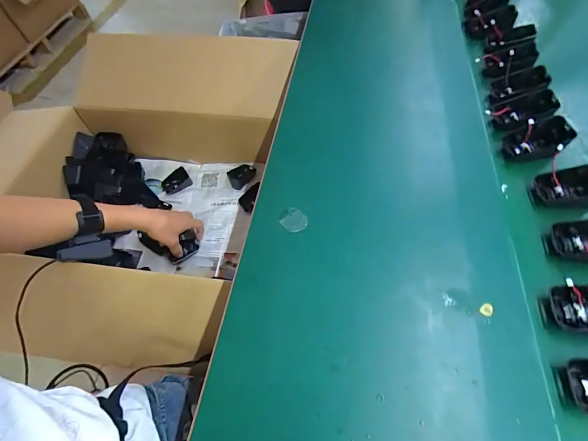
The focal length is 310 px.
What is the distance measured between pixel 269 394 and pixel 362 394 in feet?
0.281

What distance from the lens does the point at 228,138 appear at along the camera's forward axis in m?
0.693

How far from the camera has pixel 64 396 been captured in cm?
34.0

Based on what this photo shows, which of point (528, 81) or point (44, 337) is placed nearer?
point (528, 81)

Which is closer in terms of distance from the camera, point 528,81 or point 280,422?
point 280,422

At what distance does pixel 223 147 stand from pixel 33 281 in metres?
0.431

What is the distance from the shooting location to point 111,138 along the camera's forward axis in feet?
2.555

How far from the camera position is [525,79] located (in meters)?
0.439

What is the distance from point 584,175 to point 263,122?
1.688 feet

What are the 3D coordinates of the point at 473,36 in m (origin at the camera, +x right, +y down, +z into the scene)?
(0.336, -0.345, 0.577)

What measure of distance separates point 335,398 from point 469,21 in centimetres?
66.4

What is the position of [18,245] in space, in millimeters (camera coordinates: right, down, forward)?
(-366, 33, 410)

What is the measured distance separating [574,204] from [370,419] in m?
0.319

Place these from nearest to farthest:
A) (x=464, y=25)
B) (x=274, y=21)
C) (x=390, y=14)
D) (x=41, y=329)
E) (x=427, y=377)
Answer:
(x=427, y=377) → (x=41, y=329) → (x=464, y=25) → (x=390, y=14) → (x=274, y=21)

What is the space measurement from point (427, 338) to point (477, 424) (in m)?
0.071

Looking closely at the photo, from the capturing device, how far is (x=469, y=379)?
269 mm

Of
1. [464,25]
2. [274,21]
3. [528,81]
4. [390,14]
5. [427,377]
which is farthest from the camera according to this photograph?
[274,21]

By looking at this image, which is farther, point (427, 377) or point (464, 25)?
point (464, 25)

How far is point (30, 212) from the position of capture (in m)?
0.411

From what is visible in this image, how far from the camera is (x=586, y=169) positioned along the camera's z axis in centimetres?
34.6

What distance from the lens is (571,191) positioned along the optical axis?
1.170 feet

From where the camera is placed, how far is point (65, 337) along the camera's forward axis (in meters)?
0.499

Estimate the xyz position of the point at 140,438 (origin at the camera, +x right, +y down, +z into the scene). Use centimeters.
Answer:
(-17.3, 24.5, 34.7)
